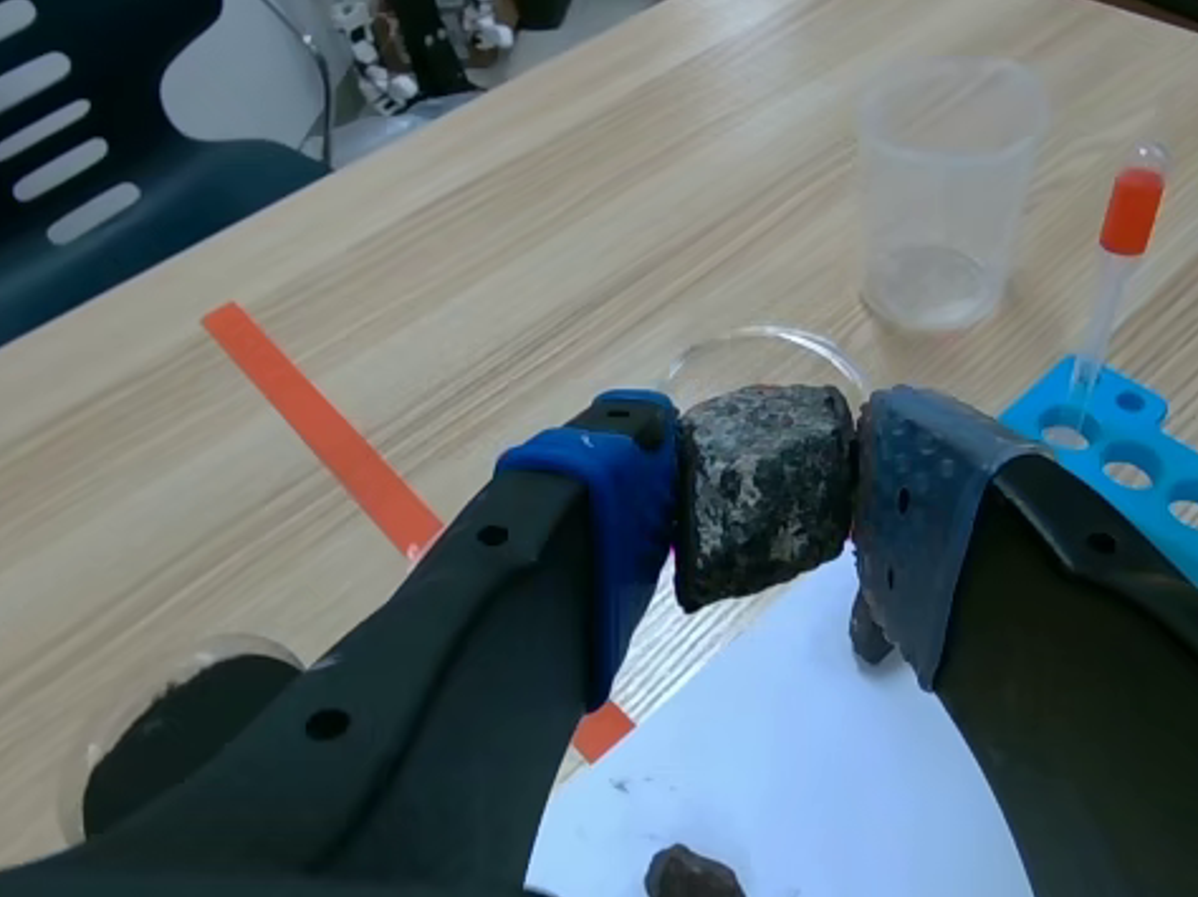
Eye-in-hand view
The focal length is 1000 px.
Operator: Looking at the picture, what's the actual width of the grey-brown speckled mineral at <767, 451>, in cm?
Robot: About 2.5 centimeters, judging by the image.
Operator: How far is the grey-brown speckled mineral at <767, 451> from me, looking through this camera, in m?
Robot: About 0.136 meters.
